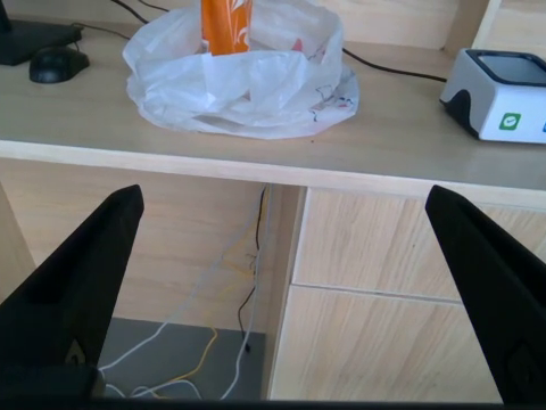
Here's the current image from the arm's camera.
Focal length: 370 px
Is the spot at pixel column 429, row 314 set back farther from the camera than the spot at pixel column 275, row 372?
(a) Yes (b) No
Answer:
b
Does the spot at pixel column 69, row 155 sit beyond the 50 cm mark from the camera?
(a) Yes (b) No
Answer:
b
Camera distance of the spot at pixel column 387, row 148?
(a) 37.8 cm (b) 74.7 cm
Answer:
a
Give me the range from the camera to the spot at pixel column 254, row 365.
(a) 12.2 cm (b) 25.9 cm (c) 55.0 cm (d) 116.5 cm
Answer:
d
So which is further, the spot at pixel column 395, row 108 or the spot at pixel column 175, row 317?
(a) the spot at pixel column 175, row 317 (b) the spot at pixel column 395, row 108
Answer:
a
Not the pixel distance, the real one: how far is the spot at pixel column 275, row 372 from the spot at pixel column 429, row 314?
(a) 225.0 cm (b) 49.2 cm (c) 23.0 cm (d) 105.2 cm
Answer:
c
